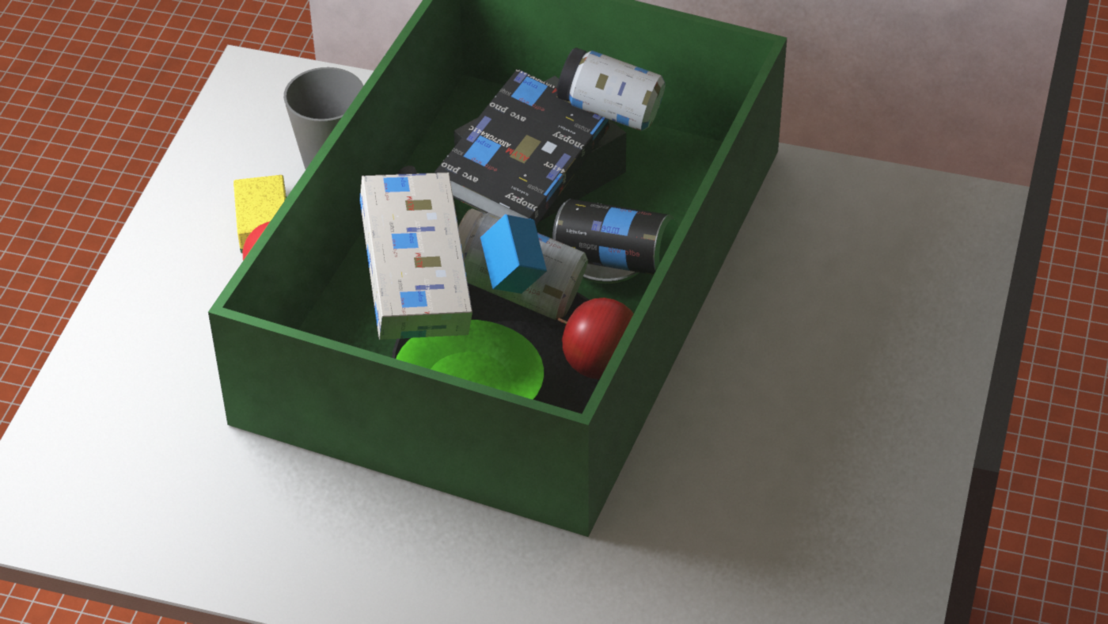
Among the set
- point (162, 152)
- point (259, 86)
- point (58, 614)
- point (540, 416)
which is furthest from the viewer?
point (162, 152)

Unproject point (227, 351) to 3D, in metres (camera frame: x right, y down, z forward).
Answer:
(-0.324, 0.039, 2.323)

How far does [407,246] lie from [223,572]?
1.220 feet

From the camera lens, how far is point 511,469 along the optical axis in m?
2.278

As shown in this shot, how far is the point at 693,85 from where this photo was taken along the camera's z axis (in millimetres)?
2652

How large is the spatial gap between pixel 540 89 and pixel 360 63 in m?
0.656

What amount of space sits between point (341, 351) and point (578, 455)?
250mm

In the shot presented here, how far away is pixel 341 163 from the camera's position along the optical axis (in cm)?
248.9

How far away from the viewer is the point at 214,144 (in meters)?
2.711

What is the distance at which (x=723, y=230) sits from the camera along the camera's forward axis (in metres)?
2.521

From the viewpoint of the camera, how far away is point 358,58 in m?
3.186

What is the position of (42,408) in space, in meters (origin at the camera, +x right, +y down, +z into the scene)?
(-0.533, 0.100, 2.435)

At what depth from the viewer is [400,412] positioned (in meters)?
2.283

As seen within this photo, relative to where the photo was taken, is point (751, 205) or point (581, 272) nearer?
point (581, 272)

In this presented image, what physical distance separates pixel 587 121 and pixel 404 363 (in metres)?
0.456

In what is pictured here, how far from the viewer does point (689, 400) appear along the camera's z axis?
2432 millimetres

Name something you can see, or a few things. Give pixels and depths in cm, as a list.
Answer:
- book [521,150]: 254.2 cm
- can [615,234]: 246.8 cm

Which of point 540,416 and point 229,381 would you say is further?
point 229,381
